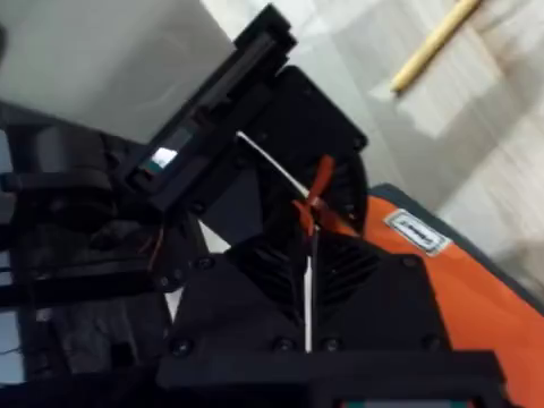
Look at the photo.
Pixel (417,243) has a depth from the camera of 241 millimetres.
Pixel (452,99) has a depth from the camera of 285 millimetres.
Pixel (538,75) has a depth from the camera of 255 millimetres.
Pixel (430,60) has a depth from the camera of 296 millimetres.
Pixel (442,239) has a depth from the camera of 244 millimetres.
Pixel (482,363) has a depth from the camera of 98 millimetres.
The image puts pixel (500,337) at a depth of 197 millimetres.
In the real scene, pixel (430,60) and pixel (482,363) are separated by 254 millimetres, point to point.
